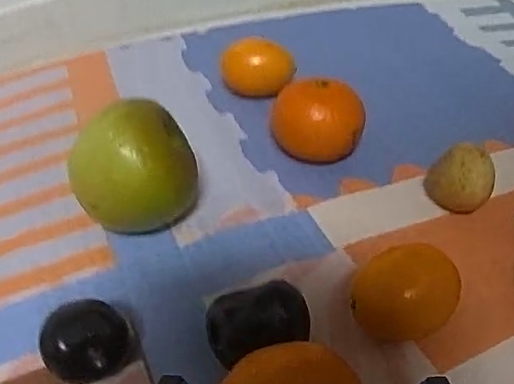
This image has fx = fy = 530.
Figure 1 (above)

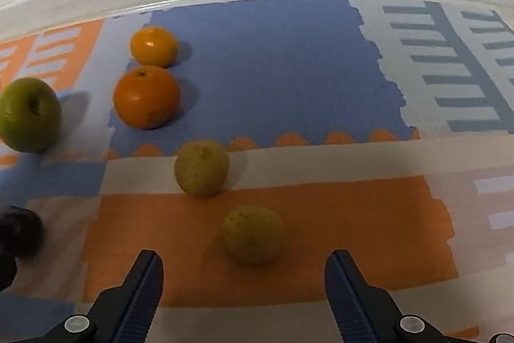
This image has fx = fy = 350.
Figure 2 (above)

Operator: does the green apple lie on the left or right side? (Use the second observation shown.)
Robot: left
